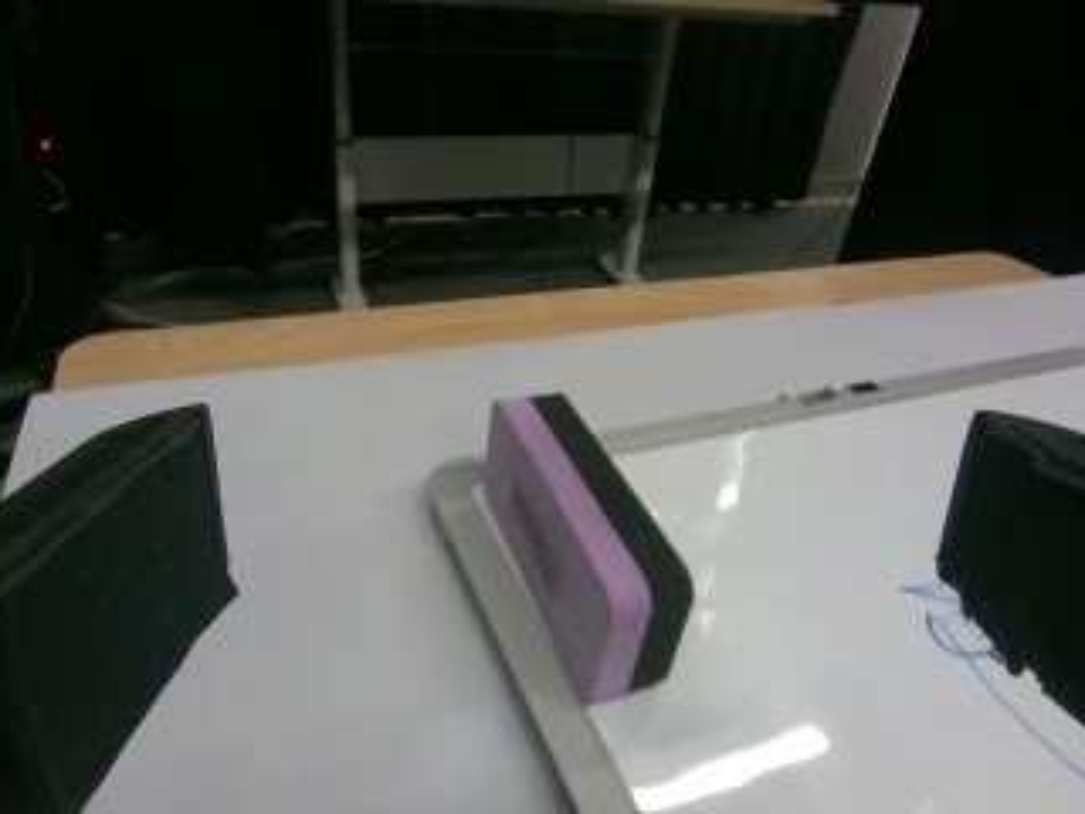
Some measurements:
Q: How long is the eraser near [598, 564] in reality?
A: I'd guess 11 cm.
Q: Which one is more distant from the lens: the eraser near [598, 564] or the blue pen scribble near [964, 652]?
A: The blue pen scribble is farther.
